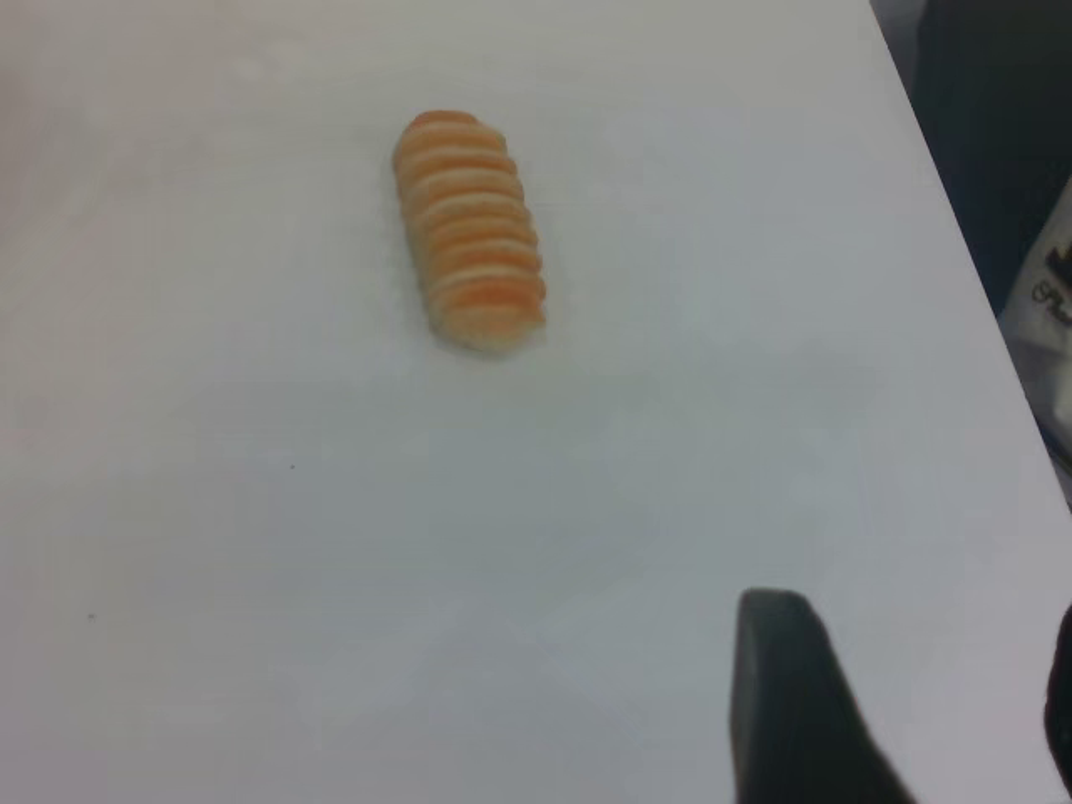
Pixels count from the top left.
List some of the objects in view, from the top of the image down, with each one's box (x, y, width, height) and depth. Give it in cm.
- brown bread roll: [394, 111, 150, 241], 49.4 cm
- clear plastic bag: [1000, 181, 72, 320], 65.3 cm

